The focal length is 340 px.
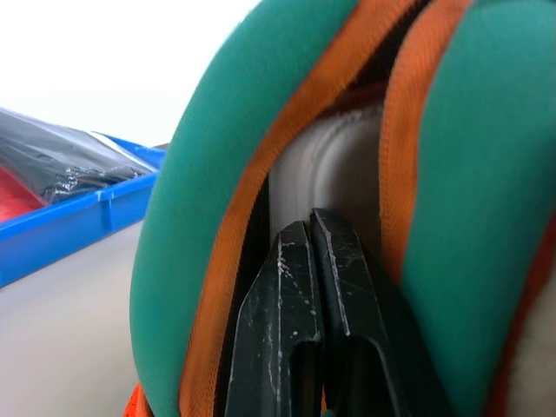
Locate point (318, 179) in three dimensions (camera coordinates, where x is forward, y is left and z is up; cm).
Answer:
(9.3, -1.1, 0.8)

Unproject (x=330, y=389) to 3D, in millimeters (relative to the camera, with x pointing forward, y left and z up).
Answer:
(60, -9, -32)

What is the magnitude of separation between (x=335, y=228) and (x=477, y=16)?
52 mm

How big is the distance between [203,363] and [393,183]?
6.0 cm

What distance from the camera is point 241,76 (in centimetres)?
6.9

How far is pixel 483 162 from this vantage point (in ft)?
0.201

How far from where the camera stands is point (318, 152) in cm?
9.2

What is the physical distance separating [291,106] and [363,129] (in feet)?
0.076

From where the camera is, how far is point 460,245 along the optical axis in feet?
0.204

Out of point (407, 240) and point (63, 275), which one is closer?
point (407, 240)

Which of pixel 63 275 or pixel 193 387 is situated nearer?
pixel 193 387

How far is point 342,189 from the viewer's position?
0.092 meters

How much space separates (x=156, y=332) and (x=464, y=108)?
81mm

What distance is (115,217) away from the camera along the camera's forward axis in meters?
0.361

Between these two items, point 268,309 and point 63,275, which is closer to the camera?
point 268,309

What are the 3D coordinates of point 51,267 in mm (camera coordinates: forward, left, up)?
(318, 213, -54)

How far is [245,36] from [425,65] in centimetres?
3.6

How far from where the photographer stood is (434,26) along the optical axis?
0.066 metres

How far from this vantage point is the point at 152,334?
0.080 meters

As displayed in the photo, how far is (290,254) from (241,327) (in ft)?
0.064

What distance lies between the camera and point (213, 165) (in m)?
0.074
